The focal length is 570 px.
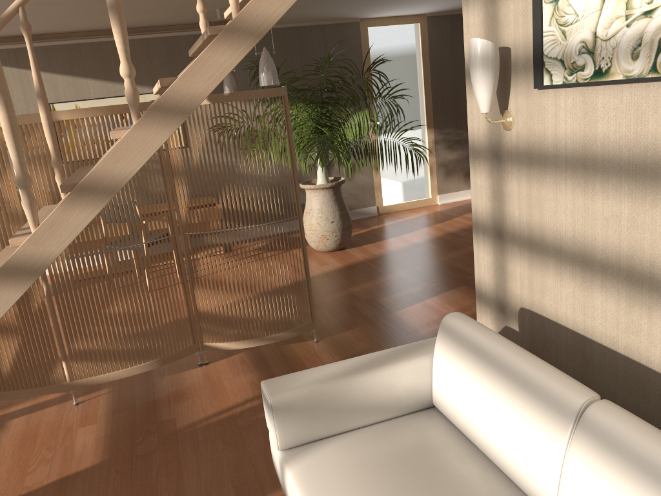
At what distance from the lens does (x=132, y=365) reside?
11.2ft

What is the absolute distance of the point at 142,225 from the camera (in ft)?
10.8

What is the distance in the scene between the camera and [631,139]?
5.55 feet

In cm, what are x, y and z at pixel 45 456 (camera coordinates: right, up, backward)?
(-141, -103, -284)

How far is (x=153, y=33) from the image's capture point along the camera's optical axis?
6124mm

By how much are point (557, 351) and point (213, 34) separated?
1.79m

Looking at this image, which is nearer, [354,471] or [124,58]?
[354,471]

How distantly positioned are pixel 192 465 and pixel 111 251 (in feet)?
4.22

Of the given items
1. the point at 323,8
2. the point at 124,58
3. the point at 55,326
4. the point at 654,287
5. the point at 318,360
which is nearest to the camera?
the point at 654,287

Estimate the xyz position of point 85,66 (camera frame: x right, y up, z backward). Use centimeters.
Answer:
(-258, 191, -603)

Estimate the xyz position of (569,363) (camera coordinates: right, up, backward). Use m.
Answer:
(0.90, -0.43, -2.15)

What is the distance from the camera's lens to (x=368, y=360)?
2179 millimetres

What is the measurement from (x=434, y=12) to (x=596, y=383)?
6.04 metres

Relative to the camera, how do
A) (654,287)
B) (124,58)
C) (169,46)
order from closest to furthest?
(654,287)
(124,58)
(169,46)

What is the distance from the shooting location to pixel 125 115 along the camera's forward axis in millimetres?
3142

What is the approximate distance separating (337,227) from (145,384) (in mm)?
2780

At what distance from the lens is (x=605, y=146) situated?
5.88 feet

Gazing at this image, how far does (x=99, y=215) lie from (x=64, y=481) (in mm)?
1359

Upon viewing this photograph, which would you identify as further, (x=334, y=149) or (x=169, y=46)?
(x=169, y=46)

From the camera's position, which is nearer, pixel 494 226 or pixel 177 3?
pixel 494 226

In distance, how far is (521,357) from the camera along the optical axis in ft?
5.70

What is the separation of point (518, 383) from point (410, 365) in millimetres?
514

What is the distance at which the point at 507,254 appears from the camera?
7.89ft
